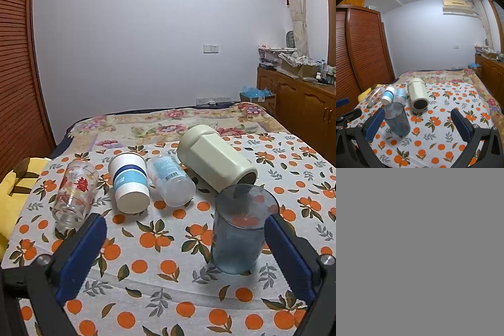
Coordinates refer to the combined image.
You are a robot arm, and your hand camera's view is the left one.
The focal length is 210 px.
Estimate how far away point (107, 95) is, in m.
2.074
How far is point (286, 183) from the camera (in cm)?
37.5
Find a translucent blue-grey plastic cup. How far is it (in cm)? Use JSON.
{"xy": [238, 233], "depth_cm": 18.2}
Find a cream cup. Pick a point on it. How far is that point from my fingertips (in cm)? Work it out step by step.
Where the fingertips would meet: pixel (186, 212), depth ≈ 13.1 cm
Cream cup: pixel (217, 162), depth ≈ 32.6 cm
Ahead = object depth - fingertip depth = 32.6 - 13.1 = 19.5 cm
Right of the fingertips ≈ 4.8 cm
Down from the fingertips ≈ -2.9 cm
Straight-line distance = √(ahead² + right² + down²) = √(19.5² + 4.8² + (-2.9)²) = 20.3 cm
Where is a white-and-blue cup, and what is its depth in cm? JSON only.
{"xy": [129, 182], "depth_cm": 30.2}
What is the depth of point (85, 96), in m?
2.018
